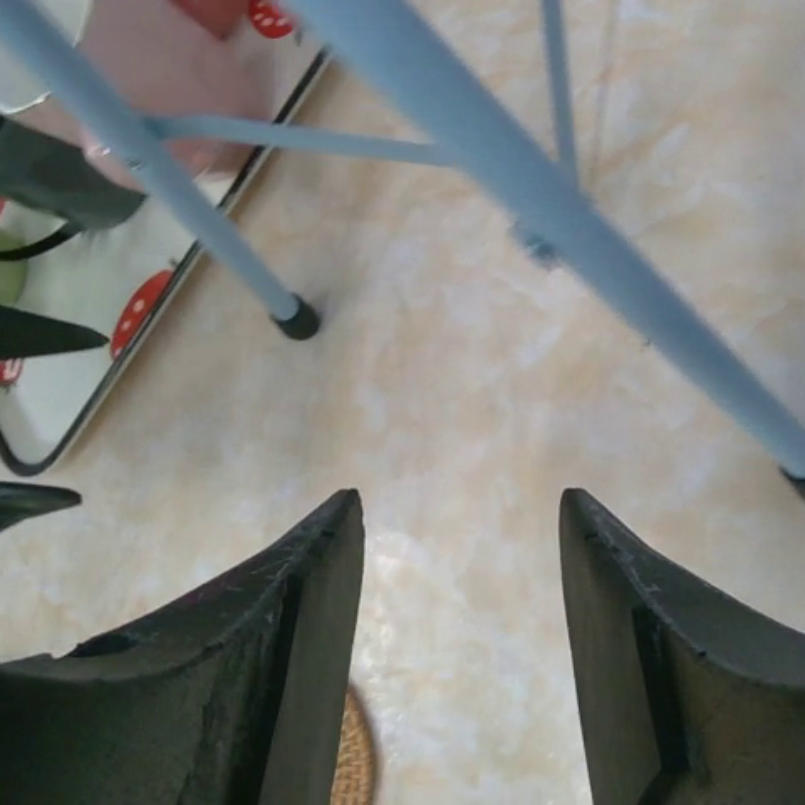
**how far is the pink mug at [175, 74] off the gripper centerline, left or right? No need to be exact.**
left 0.15 metres

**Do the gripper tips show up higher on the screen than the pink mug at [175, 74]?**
no

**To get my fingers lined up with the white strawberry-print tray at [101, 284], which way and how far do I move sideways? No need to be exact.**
left 0.23 metres

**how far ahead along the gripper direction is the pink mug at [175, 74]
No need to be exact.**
roughly 0.29 metres

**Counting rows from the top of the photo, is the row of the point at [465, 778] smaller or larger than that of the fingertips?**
larger

